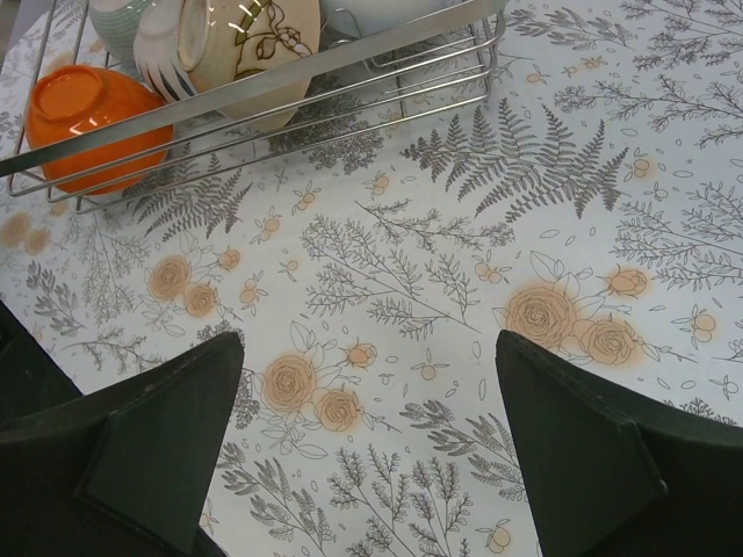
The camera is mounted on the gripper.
Still short of the dish rack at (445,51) after the jaws advance 10 cm straight ahead? Return a boolean.

true

How far in front of the end effector tip, along its axis, is the white patterned bowl at (156,43)? Tell me briefly.

30.2 cm ahead.

In which lateral direction, left or right, does the dish rack sit relative to the gripper? Tell me briefly.

For the dish rack, it's right.

